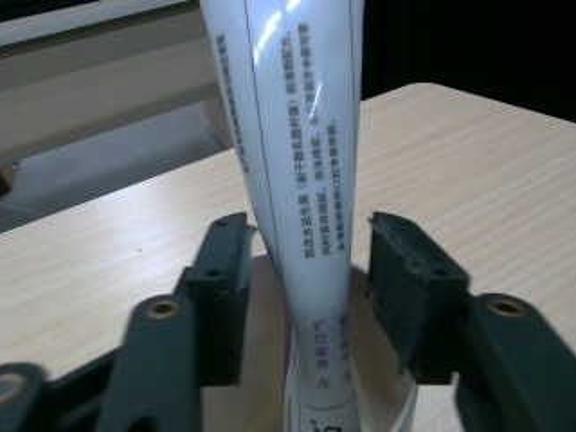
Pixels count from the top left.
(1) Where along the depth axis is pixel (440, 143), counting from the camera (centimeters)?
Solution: about 37.4cm
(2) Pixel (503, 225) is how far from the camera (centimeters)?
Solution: about 26.9cm
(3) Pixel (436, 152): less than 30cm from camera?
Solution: no
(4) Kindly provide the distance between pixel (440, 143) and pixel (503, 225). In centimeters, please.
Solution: about 13.0cm
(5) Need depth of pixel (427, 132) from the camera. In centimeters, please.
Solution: about 39.5cm
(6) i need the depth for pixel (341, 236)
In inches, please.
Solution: about 3.3in
